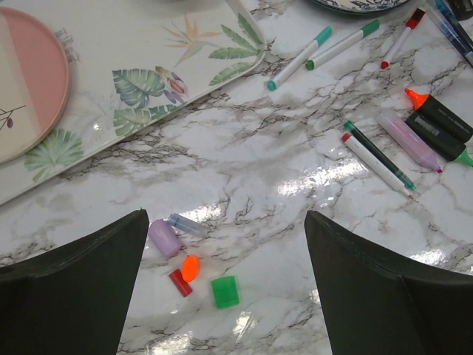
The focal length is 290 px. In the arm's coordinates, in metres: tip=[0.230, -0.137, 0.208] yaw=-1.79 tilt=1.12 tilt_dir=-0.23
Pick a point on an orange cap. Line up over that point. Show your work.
Orange cap: pixel (191, 265)
Where the gripper would land: (229, 238)
Error right in the picture ≈ -0.039 m
Error up in the picture ≈ -0.030 m
Picture right, in the arm's axes = (cos(yaw), sin(yaw)) = (cos(-1.79), sin(-1.79)) = (-0.217, -0.976)
Picture up, in the arm's axes = (-sin(yaw), cos(yaw)) = (0.976, -0.217)
Move = error right × picture right + error up × picture up = -0.039 × (-0.217, -0.976) + (-0.030) × (0.976, -0.217) = (-0.021, 0.045) m
Goal = tip + move = (0.230, -0.137) + (-0.021, 0.045) = (0.209, -0.092) m
Distance to move = √((-0.021)² + 0.045²) = 0.050 m
Lined up before the move (within 0.02 m)? 0.050 ≥ 0.02, so no
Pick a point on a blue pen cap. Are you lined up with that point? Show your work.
Blue pen cap: pixel (182, 223)
Where the gripper would land: (229, 238)
Error right in the picture ≈ -0.053 m
Error up in the picture ≈ 0.016 m
Picture right, in the arm's axes = (cos(yaw), sin(yaw)) = (cos(-1.79), sin(-1.79)) = (-0.217, -0.976)
Picture up, in the arm's axes = (-sin(yaw), cos(yaw)) = (0.976, -0.217)
Move = error right × picture right + error up × picture up = -0.053 × (-0.217, -0.976) + 0.016 × (0.976, -0.217) = (0.027, 0.048) m
Goal = tip + move = (0.230, -0.137) + (0.027, 0.048) = (0.257, -0.089) m
Distance to move = √(0.027² + 0.048²) = 0.055 m
Lined up (within 0.02 m)? 0.055 ≥ 0.02, so no
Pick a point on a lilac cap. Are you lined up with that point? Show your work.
Lilac cap: pixel (161, 233)
Where the gripper would land: (229, 238)
Error right in the picture ≈ -0.075 m
Error up in the picture ≈ 0.005 m
Picture right, in the arm's axes = (cos(yaw), sin(yaw)) = (cos(-1.79), sin(-1.79)) = (-0.217, -0.976)
Picture up, in the arm's axes = (-sin(yaw), cos(yaw)) = (0.976, -0.217)
Move = error right × picture right + error up × picture up = -0.075 × (-0.217, -0.976) + 0.005 × (0.976, -0.217) = (0.021, 0.072) m
Goal = tip + move = (0.230, -0.137) + (0.021, 0.072) = (0.251, -0.065) m
Distance to move = √(0.021² + 0.072²) = 0.075 m
Lined up (within 0.02 m)? 0.075 ≥ 0.02, so no
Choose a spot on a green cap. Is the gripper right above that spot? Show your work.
Green cap: pixel (224, 286)
Where the gripper would land: (229, 238)
Error right in the picture ≈ -0.005 m
Error up in the picture ≈ -0.052 m
Picture right, in the arm's axes = (cos(yaw), sin(yaw)) = (cos(-1.79), sin(-1.79)) = (-0.217, -0.976)
Picture up, in the arm's axes = (-sin(yaw), cos(yaw)) = (0.976, -0.217)
Move = error right × picture right + error up × picture up = -0.005 × (-0.217, -0.976) + (-0.052) × (0.976, -0.217) = (-0.050, 0.016) m
Goal = tip + move = (0.230, -0.137) + (-0.050, 0.016) = (0.180, -0.121) m
Distance to move = √((-0.050)² + 0.016²) = 0.052 m
Lined up (within 0.02 m)? 0.052 ≥ 0.02, so no
